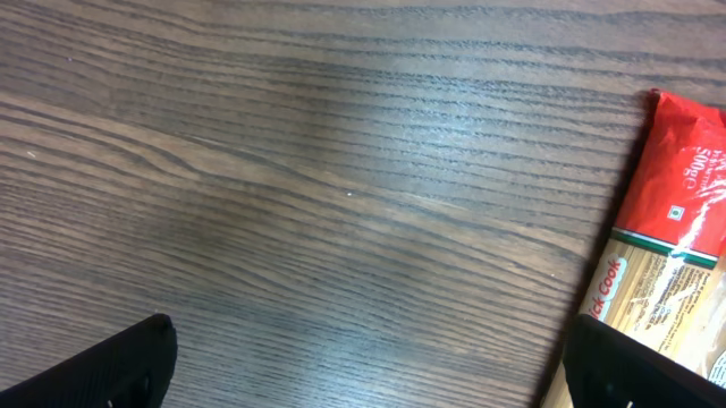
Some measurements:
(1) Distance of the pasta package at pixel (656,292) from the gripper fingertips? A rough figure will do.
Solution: approx. 15 centimeters
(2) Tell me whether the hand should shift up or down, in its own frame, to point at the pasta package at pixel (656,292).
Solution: down
